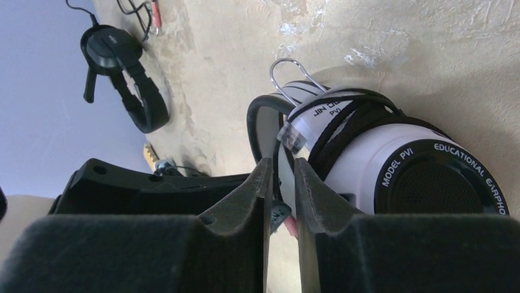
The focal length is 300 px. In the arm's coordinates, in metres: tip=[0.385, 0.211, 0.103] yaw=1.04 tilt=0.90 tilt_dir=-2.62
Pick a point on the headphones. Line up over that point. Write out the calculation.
Headphones: at (111, 48)
Spot straight below the gripper: (308, 149)
Error right in the picture: about -0.423 m
Error up in the picture: about -0.020 m (as if seen from straight overhead; perspective puts the point's pixel above the landing spot)
Picture right, in the arm's axes = (cos(yaw), sin(yaw)) = (cos(1.04), sin(1.04)) = (0.506, 0.862)
Picture up, in the arm's axes = (-sin(yaw), cos(yaw)) = (-0.862, 0.506)
Move = error right * picture right + error up * picture up = -0.423 * (0.506, 0.862) + (-0.020) * (-0.862, 0.506) = (-0.197, -0.375) m
New position = tip + move = (0.385, 0.211) + (-0.197, -0.375) = (0.188, -0.164) m
Length of the move = sqrt((-0.197)^2 + (-0.375)^2) = 0.424 m
Lined up to begin with (within 0.02 m)? 0.424 >= 0.02, so no
